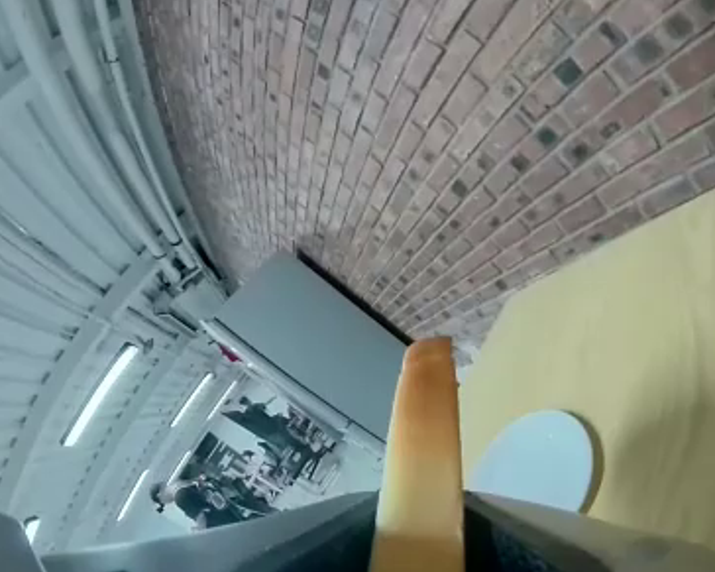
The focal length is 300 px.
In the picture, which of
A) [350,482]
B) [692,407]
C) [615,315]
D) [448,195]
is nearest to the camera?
[692,407]

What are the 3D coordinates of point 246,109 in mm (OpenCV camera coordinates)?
(-433, -676, 1104)

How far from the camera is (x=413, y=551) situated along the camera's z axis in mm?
64

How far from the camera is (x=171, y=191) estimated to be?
7.228ft

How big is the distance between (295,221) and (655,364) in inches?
59.45

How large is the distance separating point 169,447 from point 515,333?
20.586ft

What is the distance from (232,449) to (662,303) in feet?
18.712

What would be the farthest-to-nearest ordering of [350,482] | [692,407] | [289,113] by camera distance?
[350,482]
[289,113]
[692,407]

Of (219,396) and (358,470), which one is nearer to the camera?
(358,470)

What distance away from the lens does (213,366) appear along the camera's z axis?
5302 mm

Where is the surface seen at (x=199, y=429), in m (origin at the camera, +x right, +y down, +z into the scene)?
(-2.983, 2.431, 4.867)

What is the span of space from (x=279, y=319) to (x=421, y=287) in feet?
2.414

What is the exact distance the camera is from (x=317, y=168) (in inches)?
43.63

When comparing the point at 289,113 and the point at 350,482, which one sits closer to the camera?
the point at 289,113

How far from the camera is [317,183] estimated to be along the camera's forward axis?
1.183m

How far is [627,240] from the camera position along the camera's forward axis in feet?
1.156

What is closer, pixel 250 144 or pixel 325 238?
pixel 250 144

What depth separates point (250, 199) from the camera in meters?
1.664

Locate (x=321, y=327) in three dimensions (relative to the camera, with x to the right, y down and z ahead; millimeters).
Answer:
(-192, 209, 1559)

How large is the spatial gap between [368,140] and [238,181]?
0.989 m

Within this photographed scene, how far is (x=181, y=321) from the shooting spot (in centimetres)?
374.1

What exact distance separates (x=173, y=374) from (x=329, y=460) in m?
2.962

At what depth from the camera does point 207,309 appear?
13.318ft
